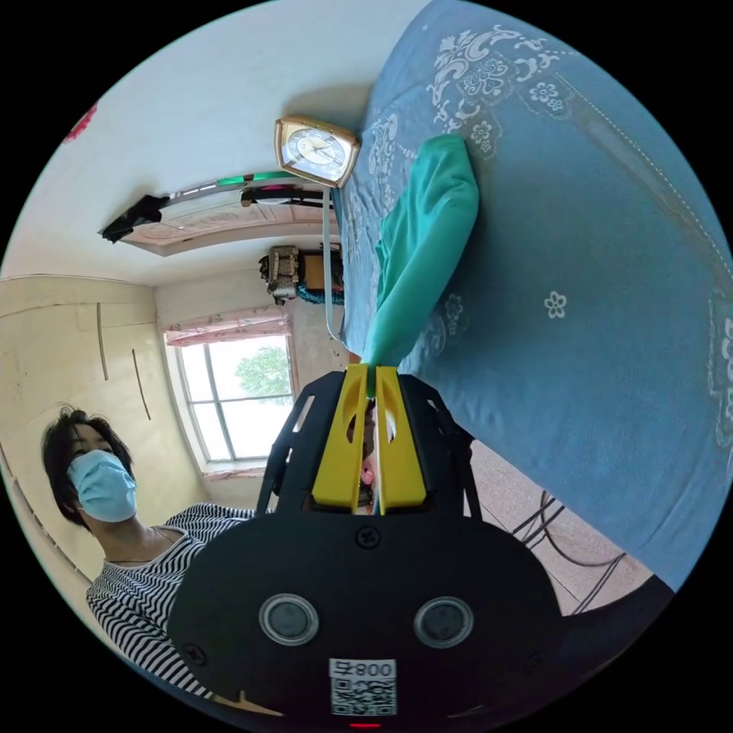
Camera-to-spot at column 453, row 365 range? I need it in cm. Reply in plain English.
It's roughly 36 cm from the lens.
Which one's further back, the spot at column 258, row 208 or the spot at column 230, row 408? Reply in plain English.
The farther one is the spot at column 230, row 408.
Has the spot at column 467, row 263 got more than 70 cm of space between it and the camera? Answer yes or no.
No.
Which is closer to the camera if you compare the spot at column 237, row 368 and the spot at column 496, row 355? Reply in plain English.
Should be the spot at column 496, row 355.
